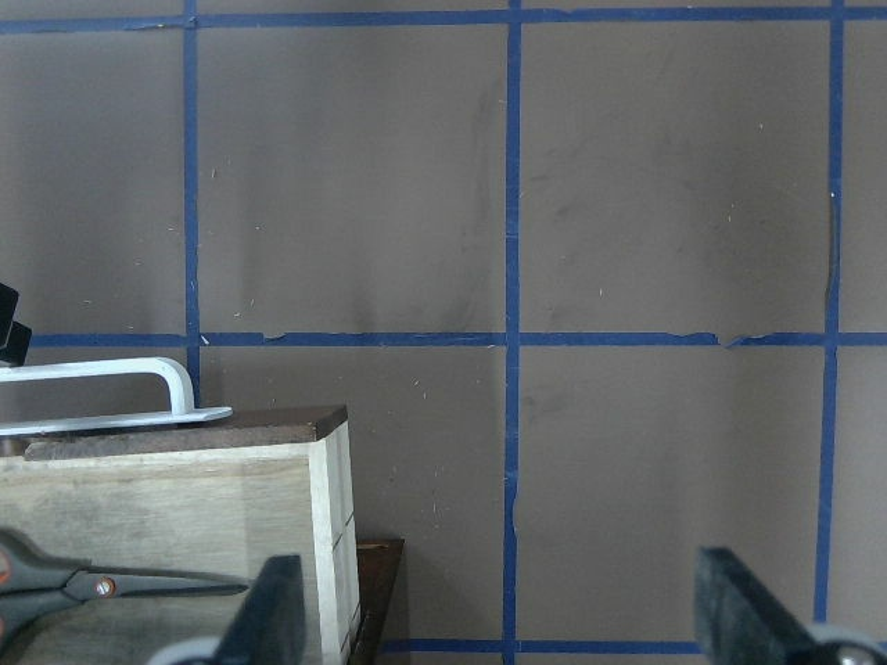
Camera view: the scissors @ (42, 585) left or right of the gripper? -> left
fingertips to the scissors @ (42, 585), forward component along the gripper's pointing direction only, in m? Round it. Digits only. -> 0.18
